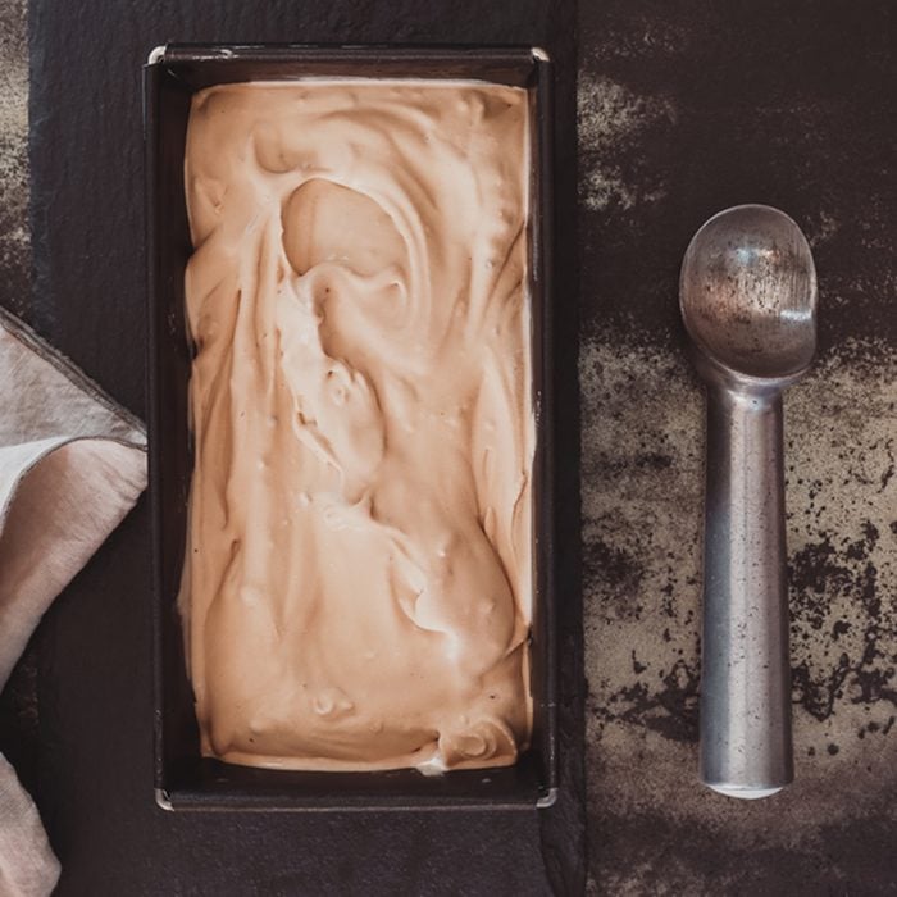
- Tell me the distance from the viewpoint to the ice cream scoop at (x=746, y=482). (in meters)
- 0.522 meters.
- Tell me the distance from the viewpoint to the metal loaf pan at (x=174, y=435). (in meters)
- 0.486 meters.
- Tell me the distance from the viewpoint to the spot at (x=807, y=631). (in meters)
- 0.553 meters.
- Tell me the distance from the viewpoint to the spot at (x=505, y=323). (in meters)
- 0.488 meters.
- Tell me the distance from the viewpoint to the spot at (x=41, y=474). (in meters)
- 0.539 meters.
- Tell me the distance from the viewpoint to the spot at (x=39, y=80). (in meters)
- 0.556 meters.
